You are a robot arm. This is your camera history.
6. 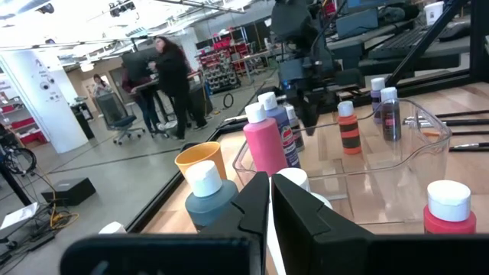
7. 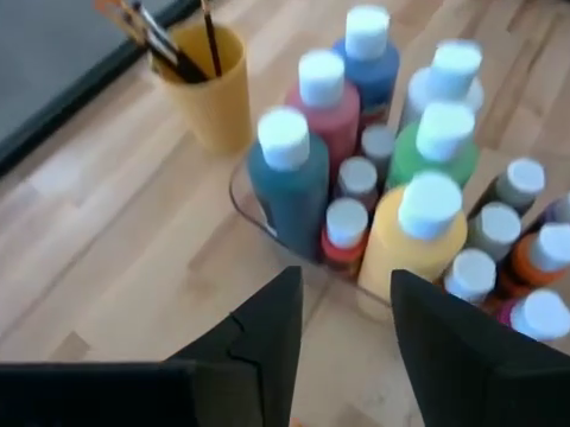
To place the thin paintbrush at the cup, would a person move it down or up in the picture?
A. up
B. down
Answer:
B. down
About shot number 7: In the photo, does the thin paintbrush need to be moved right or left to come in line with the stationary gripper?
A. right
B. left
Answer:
A. right
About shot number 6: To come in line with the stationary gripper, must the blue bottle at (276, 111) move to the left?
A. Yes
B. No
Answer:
A. Yes
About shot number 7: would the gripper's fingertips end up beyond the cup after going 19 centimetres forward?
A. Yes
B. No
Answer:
B. No
